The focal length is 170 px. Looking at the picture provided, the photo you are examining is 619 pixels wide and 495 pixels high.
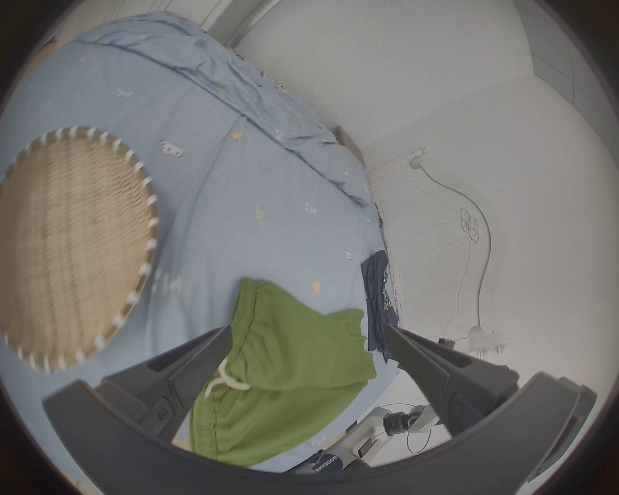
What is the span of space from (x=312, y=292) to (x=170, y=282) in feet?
0.99

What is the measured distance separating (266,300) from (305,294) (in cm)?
13.7

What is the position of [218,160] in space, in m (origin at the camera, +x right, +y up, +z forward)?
(-0.196, 0.187, 0.308)

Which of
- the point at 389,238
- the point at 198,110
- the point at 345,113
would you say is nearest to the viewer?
the point at 198,110

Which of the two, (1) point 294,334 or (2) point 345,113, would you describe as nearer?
(1) point 294,334

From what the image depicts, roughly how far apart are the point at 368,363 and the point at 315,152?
30.81 inches

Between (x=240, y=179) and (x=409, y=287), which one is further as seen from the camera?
(x=409, y=287)

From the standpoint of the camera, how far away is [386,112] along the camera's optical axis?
1.22 m

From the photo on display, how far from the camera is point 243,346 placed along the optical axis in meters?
0.20

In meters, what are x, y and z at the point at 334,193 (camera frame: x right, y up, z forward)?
(0.110, 0.236, 0.704)

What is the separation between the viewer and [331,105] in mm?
1197

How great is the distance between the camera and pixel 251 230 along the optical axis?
0.33 meters

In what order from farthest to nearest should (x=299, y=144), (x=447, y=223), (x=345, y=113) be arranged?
(x=345, y=113)
(x=447, y=223)
(x=299, y=144)

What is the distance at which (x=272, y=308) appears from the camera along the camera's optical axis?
10.39 inches

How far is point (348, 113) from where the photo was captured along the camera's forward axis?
49.61 inches

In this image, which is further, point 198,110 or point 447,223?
point 447,223

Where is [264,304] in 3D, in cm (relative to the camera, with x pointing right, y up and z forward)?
(-7.2, -9.2, 26.0)

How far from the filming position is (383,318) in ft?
2.14

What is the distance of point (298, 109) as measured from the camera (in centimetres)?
58.3

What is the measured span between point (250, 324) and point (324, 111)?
66.97 inches

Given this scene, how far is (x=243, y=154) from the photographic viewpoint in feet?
1.22

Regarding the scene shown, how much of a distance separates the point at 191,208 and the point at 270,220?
17.2 cm

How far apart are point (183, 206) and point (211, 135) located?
0.21m
